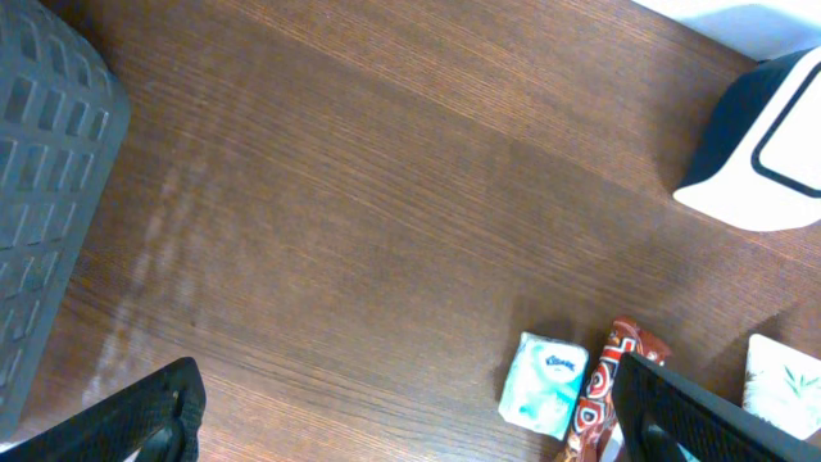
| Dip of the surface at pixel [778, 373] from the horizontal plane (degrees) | 36 |
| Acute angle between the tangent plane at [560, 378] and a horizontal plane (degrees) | 2 |
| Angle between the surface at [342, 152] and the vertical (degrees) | 90 |
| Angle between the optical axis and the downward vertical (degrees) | 4 |
